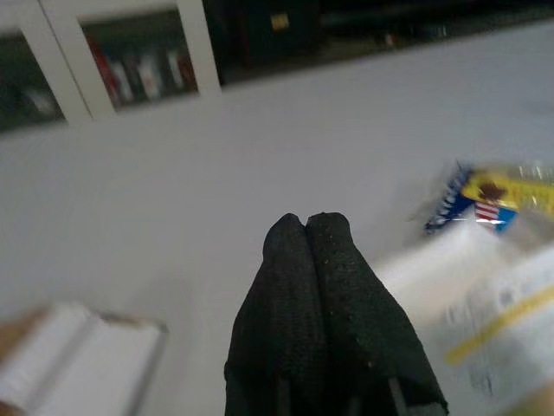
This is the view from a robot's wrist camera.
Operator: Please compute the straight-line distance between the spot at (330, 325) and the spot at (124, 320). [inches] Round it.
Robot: approximately 6 in
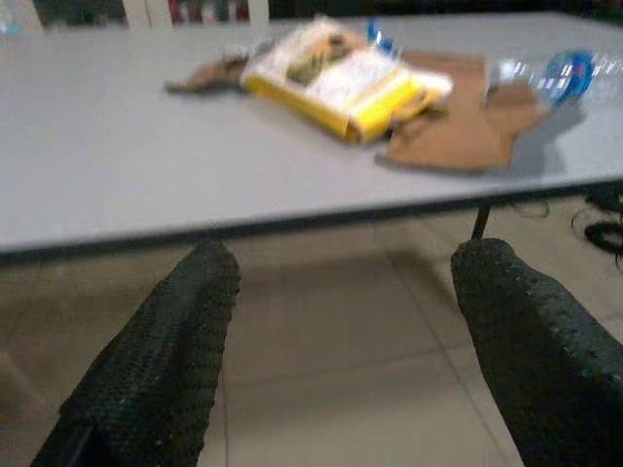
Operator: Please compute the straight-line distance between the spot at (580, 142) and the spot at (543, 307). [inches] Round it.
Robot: approximately 15 in
